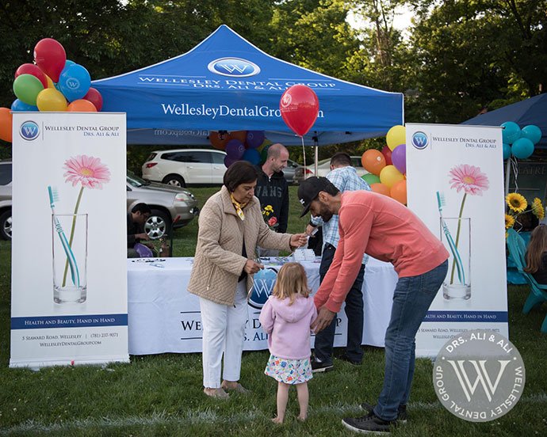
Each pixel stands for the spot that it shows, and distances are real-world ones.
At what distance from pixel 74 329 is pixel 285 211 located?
237cm

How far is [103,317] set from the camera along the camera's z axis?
486 cm

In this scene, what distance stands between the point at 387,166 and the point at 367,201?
2.92 metres

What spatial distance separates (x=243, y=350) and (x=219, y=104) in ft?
7.60

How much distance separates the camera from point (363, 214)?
3.31 metres

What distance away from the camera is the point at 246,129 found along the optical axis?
5.83 metres

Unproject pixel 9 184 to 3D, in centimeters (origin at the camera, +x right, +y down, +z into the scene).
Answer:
(-510, -67, 1151)

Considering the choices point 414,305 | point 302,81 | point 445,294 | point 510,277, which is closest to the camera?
point 414,305

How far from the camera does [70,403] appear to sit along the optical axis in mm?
3982

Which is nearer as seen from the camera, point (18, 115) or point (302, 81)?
point (18, 115)

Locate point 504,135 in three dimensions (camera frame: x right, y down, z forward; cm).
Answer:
(312, -112, 805)

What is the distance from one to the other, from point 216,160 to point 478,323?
15239 millimetres

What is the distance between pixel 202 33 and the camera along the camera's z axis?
1706 centimetres

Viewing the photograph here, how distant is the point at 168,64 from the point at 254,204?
2.85 metres

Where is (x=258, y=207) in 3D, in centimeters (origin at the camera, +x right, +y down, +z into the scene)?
(-11, -8, 430)

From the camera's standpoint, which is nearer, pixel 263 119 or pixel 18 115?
pixel 18 115

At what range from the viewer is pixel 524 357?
16.7 ft

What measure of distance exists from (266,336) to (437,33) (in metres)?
16.2

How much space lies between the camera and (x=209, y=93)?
18.7ft

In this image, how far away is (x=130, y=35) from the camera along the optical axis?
1453 cm

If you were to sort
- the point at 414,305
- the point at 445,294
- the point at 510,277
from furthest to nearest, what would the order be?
the point at 510,277 > the point at 445,294 > the point at 414,305

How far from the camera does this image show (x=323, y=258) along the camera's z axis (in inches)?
193

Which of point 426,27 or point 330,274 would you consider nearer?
point 330,274
